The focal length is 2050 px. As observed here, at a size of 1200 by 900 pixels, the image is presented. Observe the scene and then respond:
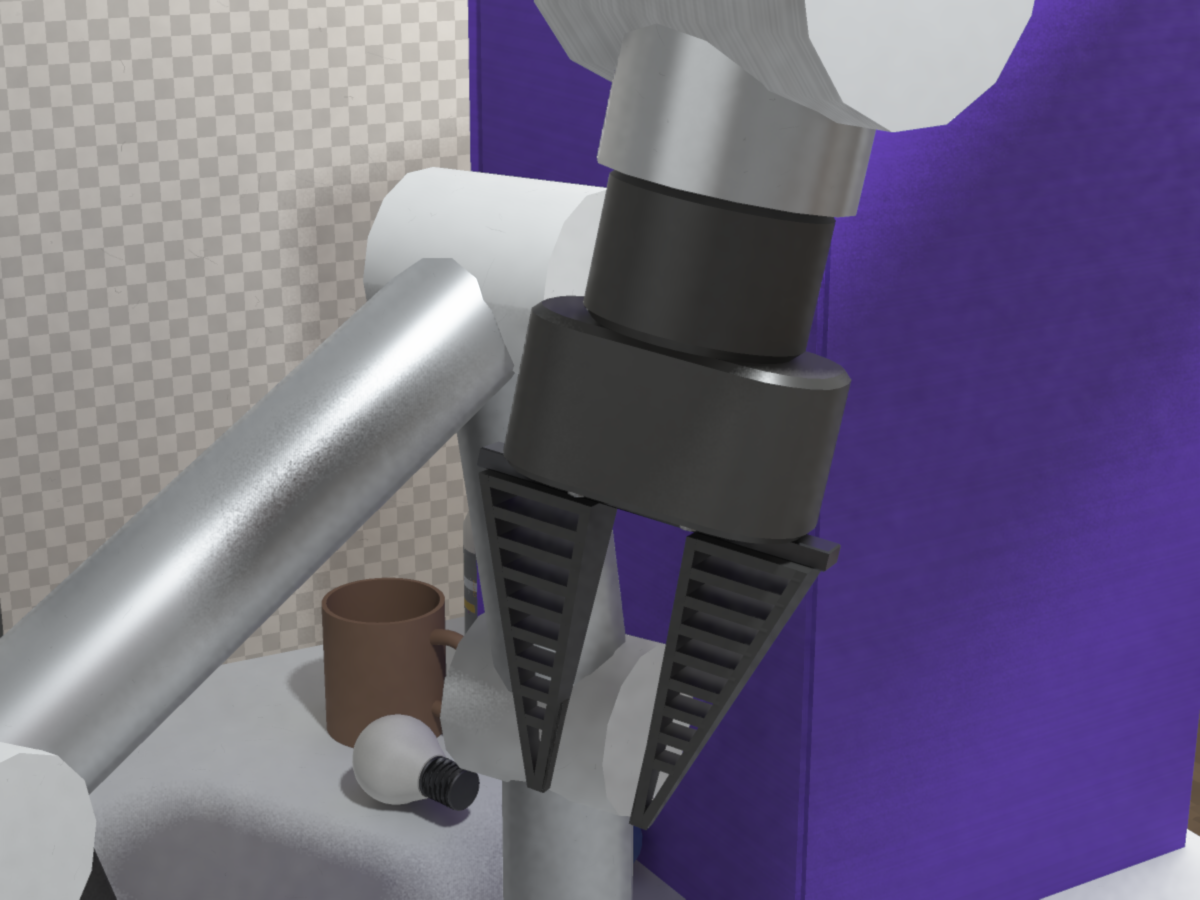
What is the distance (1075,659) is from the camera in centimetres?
107.7

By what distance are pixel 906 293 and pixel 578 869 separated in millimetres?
301

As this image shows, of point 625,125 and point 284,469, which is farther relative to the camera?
point 284,469

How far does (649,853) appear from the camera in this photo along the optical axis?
114.0 centimetres

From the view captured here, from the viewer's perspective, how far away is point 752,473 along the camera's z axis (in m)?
0.550

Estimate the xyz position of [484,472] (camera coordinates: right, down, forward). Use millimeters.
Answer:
(-33, 7, 595)

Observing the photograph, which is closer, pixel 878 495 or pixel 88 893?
pixel 878 495

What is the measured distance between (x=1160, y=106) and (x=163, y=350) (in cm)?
86.7

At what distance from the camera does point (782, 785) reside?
1.014 m

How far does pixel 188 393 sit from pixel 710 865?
713 millimetres

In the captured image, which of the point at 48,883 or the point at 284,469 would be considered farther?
the point at 284,469

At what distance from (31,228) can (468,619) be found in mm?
459

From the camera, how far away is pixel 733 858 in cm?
106.5

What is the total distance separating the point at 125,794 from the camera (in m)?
1.226

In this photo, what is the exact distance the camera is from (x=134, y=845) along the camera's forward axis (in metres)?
1.168

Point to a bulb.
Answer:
[409, 765]

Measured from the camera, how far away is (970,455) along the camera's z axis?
0.997 m

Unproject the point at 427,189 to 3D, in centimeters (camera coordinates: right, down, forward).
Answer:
(-6.6, -10.0, 78.6)
